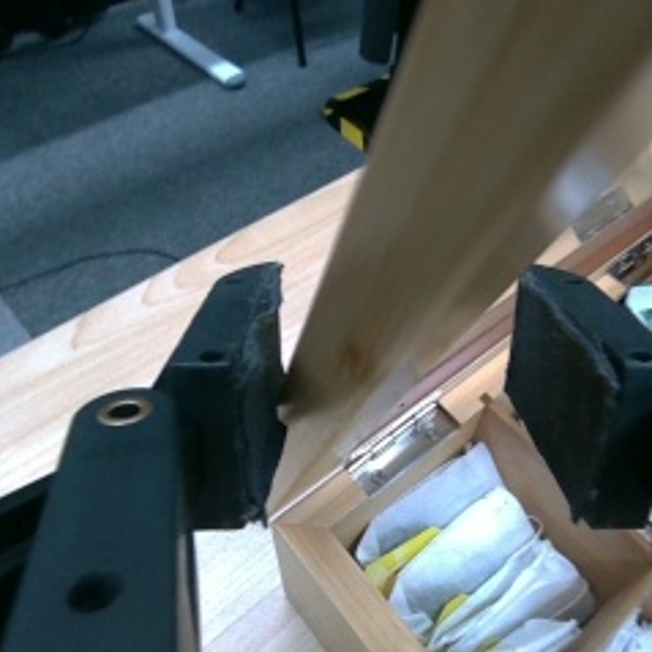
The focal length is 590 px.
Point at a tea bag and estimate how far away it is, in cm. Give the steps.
Location: (465, 481)
Edge pixels: (413, 491), (440, 528)
Apparent span = sqrt((440 - 413)^2 + (528 - 491)^2) = 46 px
True span: about 1.6 cm
Depth = focal length * true span / apparent span = 590 * 1.6 / 46 = 20.5 cm
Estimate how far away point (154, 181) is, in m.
1.414
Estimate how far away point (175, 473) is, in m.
0.064
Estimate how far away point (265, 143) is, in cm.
152.7
